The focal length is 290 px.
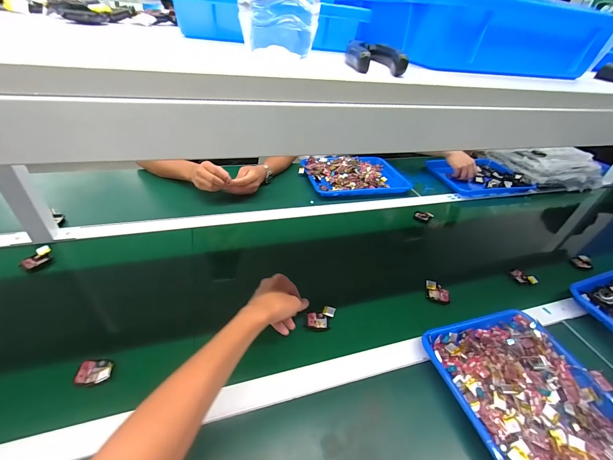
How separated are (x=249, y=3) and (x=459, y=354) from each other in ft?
1.81

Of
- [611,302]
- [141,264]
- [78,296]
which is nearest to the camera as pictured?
[611,302]

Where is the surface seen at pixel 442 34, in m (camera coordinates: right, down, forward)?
(0.134, -0.193, 0.283)

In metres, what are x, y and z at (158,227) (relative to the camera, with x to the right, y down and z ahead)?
(-0.369, -0.007, 0.714)

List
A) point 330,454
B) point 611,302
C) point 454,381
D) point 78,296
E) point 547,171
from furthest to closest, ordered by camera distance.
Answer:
1. point 547,171
2. point 78,296
3. point 611,302
4. point 454,381
5. point 330,454

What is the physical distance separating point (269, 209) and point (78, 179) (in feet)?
1.72

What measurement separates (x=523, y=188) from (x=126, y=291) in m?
1.37

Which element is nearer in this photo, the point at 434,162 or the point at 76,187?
the point at 76,187

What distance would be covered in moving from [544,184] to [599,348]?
0.67m

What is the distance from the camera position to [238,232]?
1178 millimetres

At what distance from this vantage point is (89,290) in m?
0.77

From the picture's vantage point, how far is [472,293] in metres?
0.79

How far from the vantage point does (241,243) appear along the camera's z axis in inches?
46.73

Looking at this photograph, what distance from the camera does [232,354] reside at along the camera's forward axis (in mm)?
329

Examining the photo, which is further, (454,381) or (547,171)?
(547,171)

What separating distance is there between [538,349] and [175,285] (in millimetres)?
1003

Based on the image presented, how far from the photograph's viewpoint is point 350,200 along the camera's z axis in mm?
866

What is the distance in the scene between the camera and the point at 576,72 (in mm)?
334

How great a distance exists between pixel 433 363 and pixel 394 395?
3.37 inches

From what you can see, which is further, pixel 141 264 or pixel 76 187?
pixel 141 264

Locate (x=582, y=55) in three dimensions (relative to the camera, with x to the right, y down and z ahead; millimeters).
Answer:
(305, -194, 318)

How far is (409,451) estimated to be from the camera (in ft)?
1.27

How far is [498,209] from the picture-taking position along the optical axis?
3.844 ft
